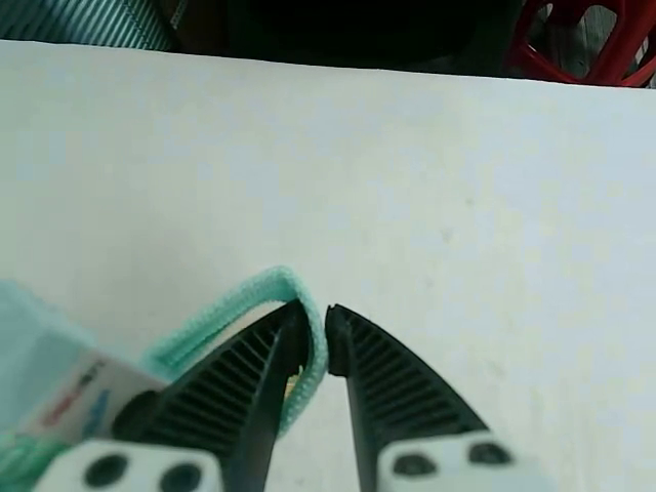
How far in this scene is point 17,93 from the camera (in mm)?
394

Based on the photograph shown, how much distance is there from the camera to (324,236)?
332 millimetres

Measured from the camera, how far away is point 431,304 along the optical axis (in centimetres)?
31.1

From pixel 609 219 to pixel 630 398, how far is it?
4.65 inches

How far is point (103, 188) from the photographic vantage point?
1.175 ft

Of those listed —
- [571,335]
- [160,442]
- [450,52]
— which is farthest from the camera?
[450,52]

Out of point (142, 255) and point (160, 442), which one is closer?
point (160, 442)

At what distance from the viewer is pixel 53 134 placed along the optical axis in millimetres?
377

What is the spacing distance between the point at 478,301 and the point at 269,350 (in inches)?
8.96

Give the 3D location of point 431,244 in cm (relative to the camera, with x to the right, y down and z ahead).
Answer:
(7.6, 0.4, 32.5)

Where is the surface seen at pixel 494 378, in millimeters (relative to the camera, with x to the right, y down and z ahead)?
(108, 88, 293)

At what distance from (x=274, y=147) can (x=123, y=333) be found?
0.172m

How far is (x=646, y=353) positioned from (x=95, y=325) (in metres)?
0.361

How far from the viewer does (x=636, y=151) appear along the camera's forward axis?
0.342m

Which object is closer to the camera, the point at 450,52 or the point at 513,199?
the point at 513,199

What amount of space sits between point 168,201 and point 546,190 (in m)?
0.277

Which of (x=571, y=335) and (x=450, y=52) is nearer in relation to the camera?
(x=571, y=335)

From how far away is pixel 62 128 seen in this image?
1.244ft

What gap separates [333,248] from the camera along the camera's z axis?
12.95 inches

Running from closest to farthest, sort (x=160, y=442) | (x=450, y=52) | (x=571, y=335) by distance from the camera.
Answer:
(x=160, y=442) < (x=571, y=335) < (x=450, y=52)

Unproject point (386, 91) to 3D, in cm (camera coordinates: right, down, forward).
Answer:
(5.1, -11.7, 37.0)

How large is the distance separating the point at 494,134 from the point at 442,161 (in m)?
0.046

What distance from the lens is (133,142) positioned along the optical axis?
1.215 feet
